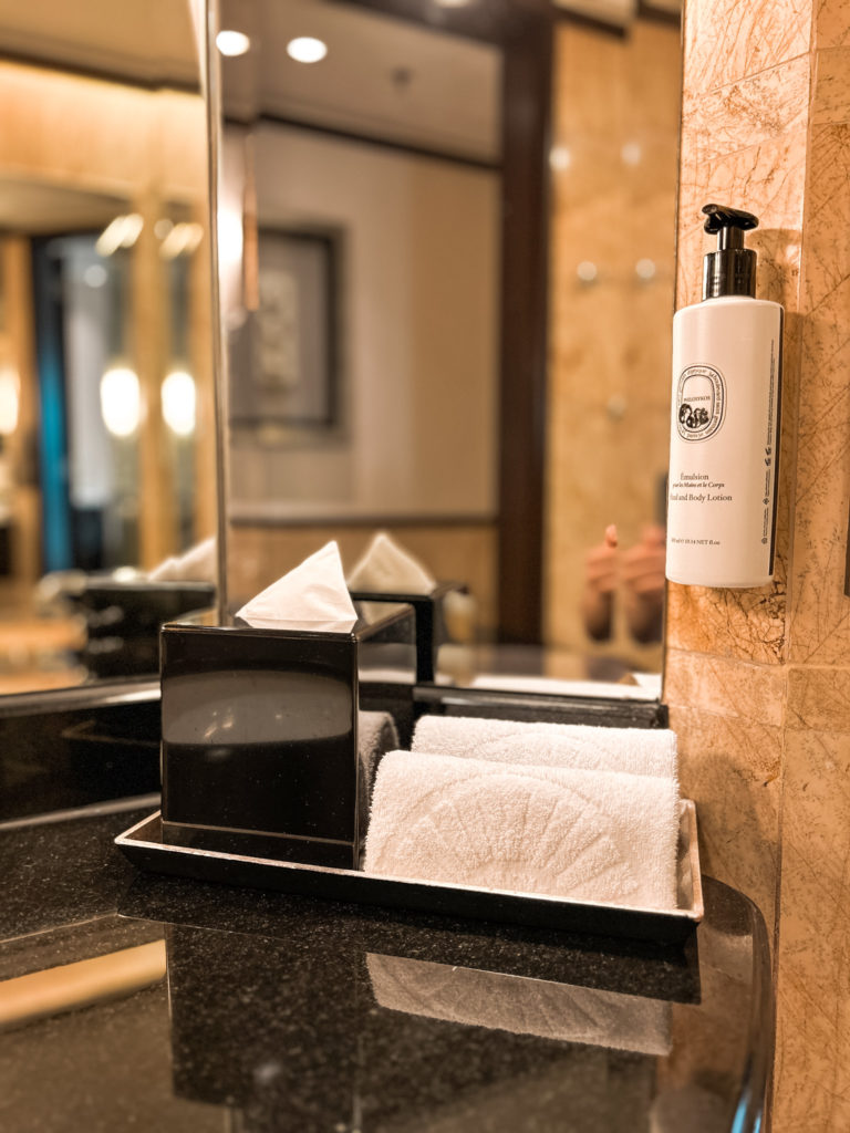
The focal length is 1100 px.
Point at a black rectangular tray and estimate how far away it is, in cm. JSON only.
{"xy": [428, 894], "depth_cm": 70.1}
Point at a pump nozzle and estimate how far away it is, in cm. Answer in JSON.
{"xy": [728, 253], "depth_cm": 72.7}
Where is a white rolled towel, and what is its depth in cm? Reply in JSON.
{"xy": [525, 829], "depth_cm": 69.6}
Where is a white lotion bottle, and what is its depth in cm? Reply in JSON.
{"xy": [724, 419], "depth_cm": 73.1}
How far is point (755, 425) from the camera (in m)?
0.73
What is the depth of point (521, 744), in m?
0.80
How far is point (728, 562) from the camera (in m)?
0.73
